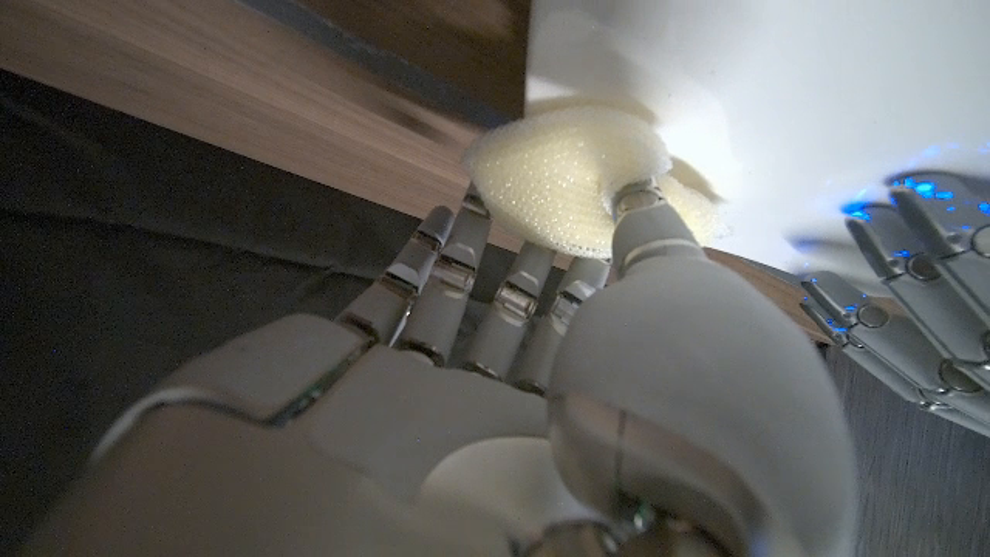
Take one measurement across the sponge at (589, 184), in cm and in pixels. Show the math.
Actual size ≈ 5.2 cm
Edges: (577, 106), (601, 258)
Size in the image = sqrt((601 - 577)^2 + (258 - 106)^2) = 154 px
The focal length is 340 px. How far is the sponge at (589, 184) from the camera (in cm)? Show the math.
Depth = focal length * actual size / size in the image = 340 * 5.2 / 154 = 11.5 cm
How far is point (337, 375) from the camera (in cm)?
7.1
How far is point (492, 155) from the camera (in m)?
0.12
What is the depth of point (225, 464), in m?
0.05
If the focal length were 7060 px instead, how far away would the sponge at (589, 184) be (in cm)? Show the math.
Depth = focal length * actual size / size in the image = 7060 * 5.2 / 154 = 238.4 cm
